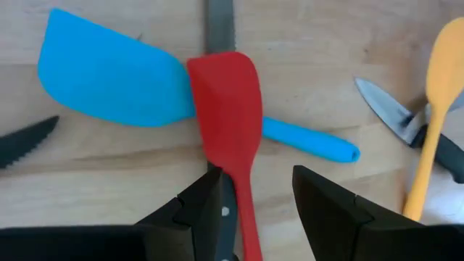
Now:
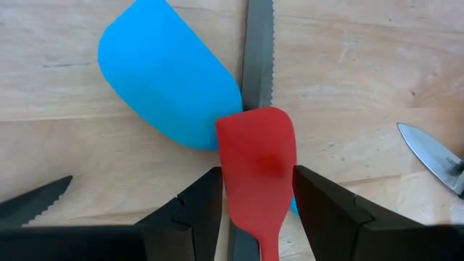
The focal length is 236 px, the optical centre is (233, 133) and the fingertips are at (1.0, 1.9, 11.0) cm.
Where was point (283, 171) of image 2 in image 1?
[252, 113]
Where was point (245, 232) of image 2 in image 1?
[220, 171]
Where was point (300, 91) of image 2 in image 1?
[265, 45]
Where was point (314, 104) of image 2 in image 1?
[278, 57]
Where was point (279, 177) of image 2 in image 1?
[248, 118]
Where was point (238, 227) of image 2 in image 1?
[214, 165]
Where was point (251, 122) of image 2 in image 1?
[219, 64]
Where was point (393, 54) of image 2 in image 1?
[346, 13]
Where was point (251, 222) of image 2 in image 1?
[224, 159]
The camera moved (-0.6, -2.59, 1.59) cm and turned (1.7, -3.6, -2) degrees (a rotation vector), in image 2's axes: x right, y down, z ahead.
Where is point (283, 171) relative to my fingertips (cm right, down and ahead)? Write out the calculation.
Same point in image 1: (252, 113)
Lens distortion: small
Corrected for the turn = (252, 113) rotated by (-1.7, 3.6, 2) degrees = (268, 121)
Shift in y = 121 − 171 = -50 px
Pixels from centre = 121 − 133 = -12 px
Depth = (focal length × move down − pixels from centre × move ahead) ÷ shift = (236 × (-2.59) − (-12) × 1.59) ÷ (-50) = (-611.24 − (-19.08)) ÷ (-50) = -592.16 ÷ (-50) = 11.8 cm
Right of the camera = (x − centre x) × depth ÷ focal length = (283 − 233) × 11.8 ÷ 236 = 2.5 cm
Down from the camera = (y − centre y) × depth ÷ focal length = (171 − 133) × 11.8 ÷ 236 = 1.9 cm
Offset = (right, down, depth) − fingertips = (2.5, 1.9, 11.8) − (1.0, 1.9, 11.0) = (1.5, 0.0, 0.8) cm
Between the fingers? maybe
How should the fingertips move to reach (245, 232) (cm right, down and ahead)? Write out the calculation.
Same point in image 1: (220, 171)
Lens distortion: small
Corrected for the turn = (220, 171) rotated by (-1.7, 3.6, 2) degrees = (233, 178)
Shift in y = 178 − 232 = -54 px
Pixels from centre = 178 − 133 = 45 px
Depth = (focal length × move down − pixels from centre × move ahead) ÷ shift = (236 × (-2.59) − 45 × 1.59) ÷ (-54) = (-611.24 − 71.55) ÷ (-54) = -682.79 ÷ (-54) = 12.6 cm
Right of the camera = (x − centre x) × depth ÷ focal length = (245 − 233) × 12.6 ÷ 236 = 0.6 cm
Down from the camera = (y − centre y) × depth ÷ focal length = (232 − 133) × 12.6 ÷ 236 = 5.3 cm
Offset = (right, down, depth) − fingertips = (0.6, 5.3, 12.6) − (1.0, 1.9, 11.0) = (-0.4, 3.4, 1.6) cm
Between the fingers? no
